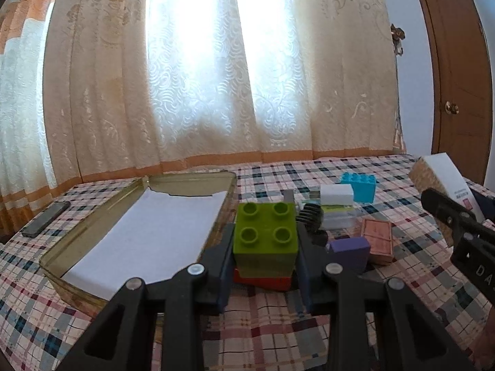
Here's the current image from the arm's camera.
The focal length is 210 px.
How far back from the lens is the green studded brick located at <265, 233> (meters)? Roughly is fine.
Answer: 0.10 meters.
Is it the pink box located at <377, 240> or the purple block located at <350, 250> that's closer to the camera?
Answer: Going with the purple block.
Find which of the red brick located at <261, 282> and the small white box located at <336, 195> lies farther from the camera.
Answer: The small white box is further.
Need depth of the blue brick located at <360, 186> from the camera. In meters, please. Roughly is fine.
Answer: 0.33 meters from the camera.
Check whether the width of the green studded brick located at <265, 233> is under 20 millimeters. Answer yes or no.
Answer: No.
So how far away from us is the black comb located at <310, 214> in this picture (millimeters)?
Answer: About 231 millimeters.
